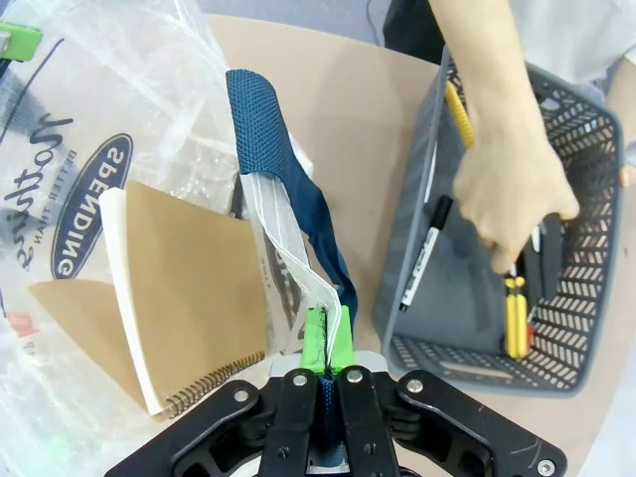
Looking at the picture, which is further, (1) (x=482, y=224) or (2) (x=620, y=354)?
(2) (x=620, y=354)

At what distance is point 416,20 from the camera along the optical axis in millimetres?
416

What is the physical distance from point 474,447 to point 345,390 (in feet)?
0.130

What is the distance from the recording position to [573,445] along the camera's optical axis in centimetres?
39.9

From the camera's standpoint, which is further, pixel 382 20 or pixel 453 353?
pixel 382 20

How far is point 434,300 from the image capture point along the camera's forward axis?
0.401m

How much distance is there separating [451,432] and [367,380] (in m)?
0.030

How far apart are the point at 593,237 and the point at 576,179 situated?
83mm

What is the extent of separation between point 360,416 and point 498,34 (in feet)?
0.819

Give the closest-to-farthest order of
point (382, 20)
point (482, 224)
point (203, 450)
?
1. point (203, 450)
2. point (482, 224)
3. point (382, 20)

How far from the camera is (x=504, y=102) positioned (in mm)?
220

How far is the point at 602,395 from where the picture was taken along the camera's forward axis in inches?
15.87

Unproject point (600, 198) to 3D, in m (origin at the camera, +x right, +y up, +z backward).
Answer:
(0.323, 0.054, -0.323)

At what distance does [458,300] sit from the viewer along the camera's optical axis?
40.3 centimetres

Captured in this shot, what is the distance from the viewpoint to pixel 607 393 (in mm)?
403

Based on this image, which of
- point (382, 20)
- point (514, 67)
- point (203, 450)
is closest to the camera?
point (203, 450)

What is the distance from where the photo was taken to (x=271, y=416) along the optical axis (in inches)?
3.64

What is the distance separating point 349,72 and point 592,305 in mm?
398

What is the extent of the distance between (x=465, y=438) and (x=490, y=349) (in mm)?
378

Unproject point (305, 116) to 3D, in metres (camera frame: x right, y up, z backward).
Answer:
(-0.015, 0.151, -0.407)

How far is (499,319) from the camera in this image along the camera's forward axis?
1.325ft

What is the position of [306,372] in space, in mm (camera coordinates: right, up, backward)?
(-4, -39, -107)

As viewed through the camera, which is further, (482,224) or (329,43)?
(329,43)
